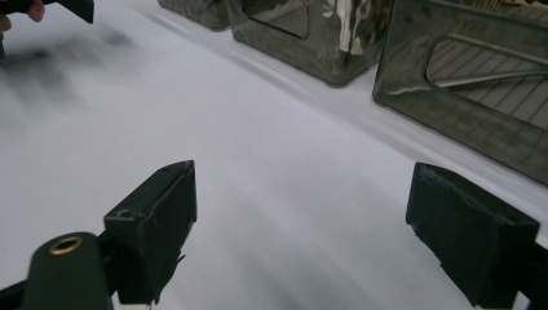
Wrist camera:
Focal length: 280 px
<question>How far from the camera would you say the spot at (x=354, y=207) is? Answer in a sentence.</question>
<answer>The camera sees the spot at (x=354, y=207) at a depth of 15.3 cm.</answer>
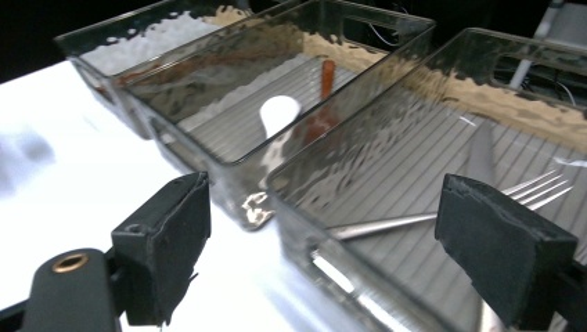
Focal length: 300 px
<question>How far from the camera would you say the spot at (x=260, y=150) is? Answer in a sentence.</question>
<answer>The camera sees the spot at (x=260, y=150) at a depth of 18.5 cm.</answer>
